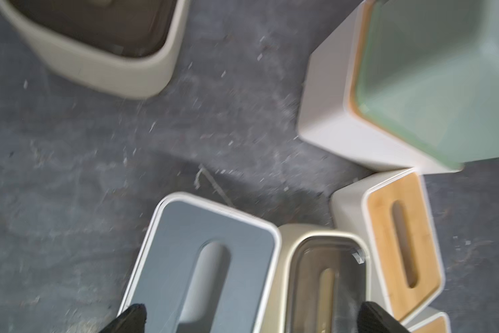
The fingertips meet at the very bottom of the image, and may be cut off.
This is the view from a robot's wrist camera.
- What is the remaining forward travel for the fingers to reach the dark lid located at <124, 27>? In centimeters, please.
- 14.8 cm from the fingertips.
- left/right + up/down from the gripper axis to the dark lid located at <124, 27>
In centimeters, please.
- It's 10.1 cm to the left and 11.6 cm up in the gripper's frame.
